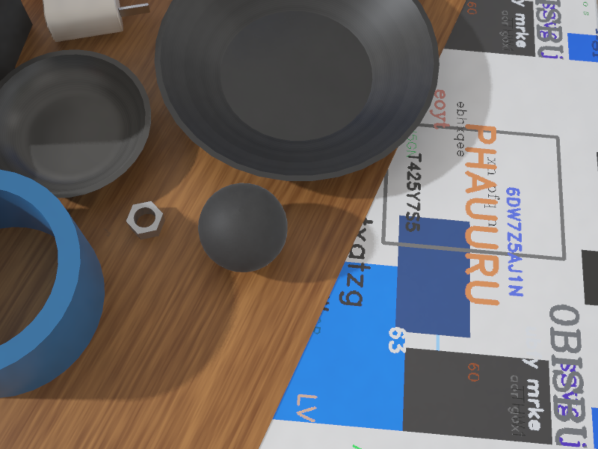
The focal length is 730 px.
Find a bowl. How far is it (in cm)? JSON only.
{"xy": [72, 120], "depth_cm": 38.7}
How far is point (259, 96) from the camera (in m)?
0.40
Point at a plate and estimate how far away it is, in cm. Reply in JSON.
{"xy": [297, 81], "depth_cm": 40.1}
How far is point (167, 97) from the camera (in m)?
0.37
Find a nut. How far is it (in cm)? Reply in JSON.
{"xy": [141, 211], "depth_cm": 36.9}
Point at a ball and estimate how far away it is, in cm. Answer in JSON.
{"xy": [242, 227], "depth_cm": 32.8}
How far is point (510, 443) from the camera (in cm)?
33.7
